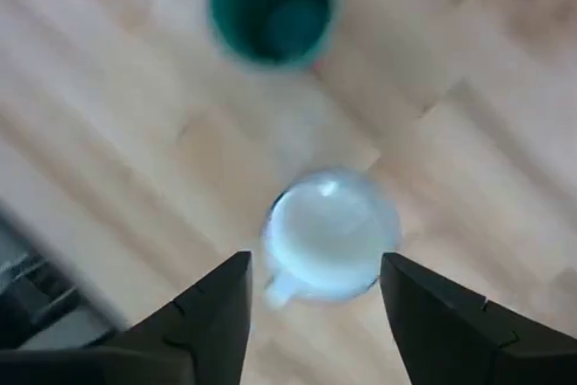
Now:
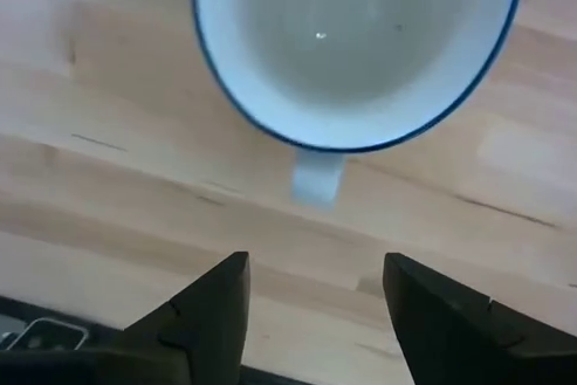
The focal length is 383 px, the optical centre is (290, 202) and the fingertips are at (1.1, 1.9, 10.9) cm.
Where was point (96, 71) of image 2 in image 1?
[192, 146]
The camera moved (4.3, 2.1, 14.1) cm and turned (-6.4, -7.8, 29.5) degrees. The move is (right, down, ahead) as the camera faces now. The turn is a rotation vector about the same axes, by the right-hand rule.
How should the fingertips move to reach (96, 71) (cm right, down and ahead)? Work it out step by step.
Same point in image 1: (192, 146)
Lens distortion: small
Without the rotation = (192, 146) rotated by (6.4, 7.8, -29.5) degrees = (218, 148)
Disparity in x = 218 − 96 = 122 px
Pixels from centre = 218 − 290 = -72 px
Depth = (focal length × move right − pixels from centre × move ahead) / disparity = (383 × 4.3 − (-72) × 14.1) / 122 = (1646.9 − (-1015.2)) / 122 = 2662.1 / 122 = 21.8 cm
Right of the camera ≈ -11.1 cm
Down from the camera ≈ -7.6 cm
Offset = (right, down, depth) − fingertips = (-11.1, -7.6, 21.8) − (1.1, 1.9, 10.9) = (-12.2, -9.5, 10.9) cm
Would closing now pinch that exact spot? no
